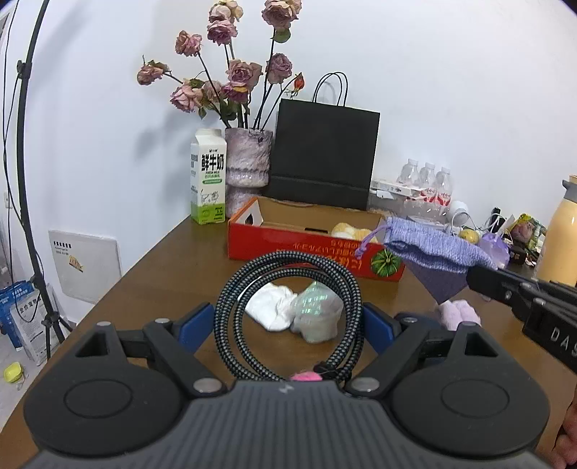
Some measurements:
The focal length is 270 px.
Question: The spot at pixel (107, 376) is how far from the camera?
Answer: 52 mm

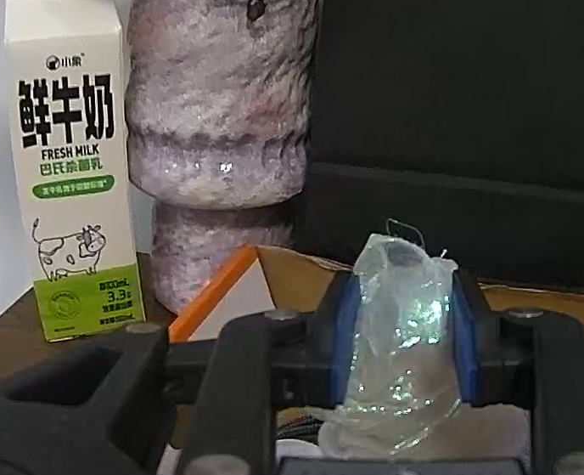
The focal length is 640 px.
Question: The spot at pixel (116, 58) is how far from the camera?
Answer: 353 mm

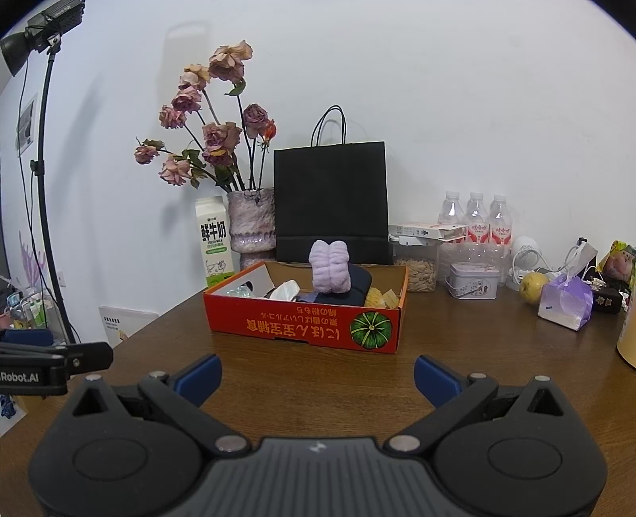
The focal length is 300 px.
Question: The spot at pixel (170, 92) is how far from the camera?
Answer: 715 mm

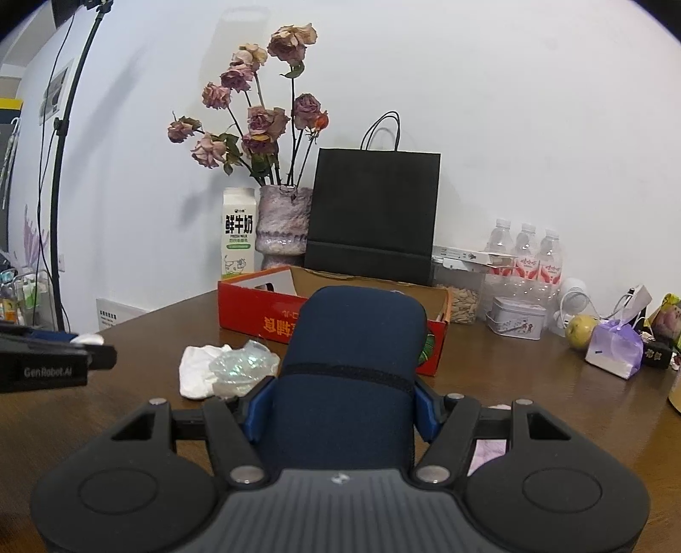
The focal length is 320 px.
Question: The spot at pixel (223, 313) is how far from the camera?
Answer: 453 mm

